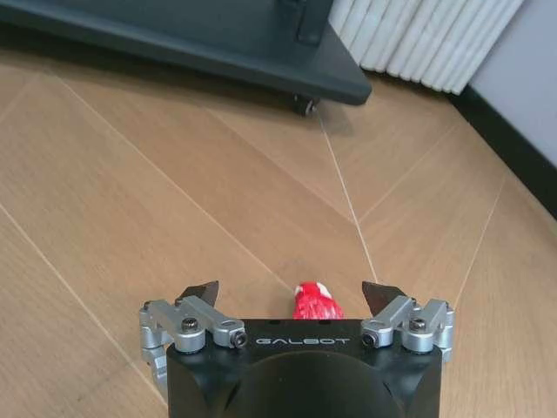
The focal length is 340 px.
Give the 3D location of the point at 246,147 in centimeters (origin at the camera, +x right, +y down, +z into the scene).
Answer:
(-4.1, -9.3, 48.1)

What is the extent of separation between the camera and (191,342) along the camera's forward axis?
0.118 metres

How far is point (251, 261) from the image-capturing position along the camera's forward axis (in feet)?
1.139

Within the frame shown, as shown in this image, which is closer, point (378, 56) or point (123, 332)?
point (123, 332)

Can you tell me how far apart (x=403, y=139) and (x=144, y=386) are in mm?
622

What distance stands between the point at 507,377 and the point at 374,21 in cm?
71.0

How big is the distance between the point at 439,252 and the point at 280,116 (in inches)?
12.86

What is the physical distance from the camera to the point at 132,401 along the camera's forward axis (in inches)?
9.08

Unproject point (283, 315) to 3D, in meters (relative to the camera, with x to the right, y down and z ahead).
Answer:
(0.007, 0.094, 0.317)

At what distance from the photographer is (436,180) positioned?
606mm

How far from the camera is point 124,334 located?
0.258m

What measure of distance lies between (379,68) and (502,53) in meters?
0.289

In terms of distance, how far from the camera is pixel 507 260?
503 mm

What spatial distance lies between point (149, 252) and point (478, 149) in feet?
2.518

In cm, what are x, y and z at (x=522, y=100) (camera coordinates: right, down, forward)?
(56.5, -26.0, 77.8)

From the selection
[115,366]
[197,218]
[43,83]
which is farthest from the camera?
[43,83]

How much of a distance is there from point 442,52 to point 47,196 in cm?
86.5

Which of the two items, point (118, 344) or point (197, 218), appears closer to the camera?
point (118, 344)

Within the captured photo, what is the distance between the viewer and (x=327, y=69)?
54.1 centimetres

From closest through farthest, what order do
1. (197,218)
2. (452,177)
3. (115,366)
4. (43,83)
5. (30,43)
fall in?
(115,366)
(197,218)
(43,83)
(30,43)
(452,177)

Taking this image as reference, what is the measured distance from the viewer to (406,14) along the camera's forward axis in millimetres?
727

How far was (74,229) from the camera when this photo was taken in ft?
0.998

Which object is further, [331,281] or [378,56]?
[378,56]
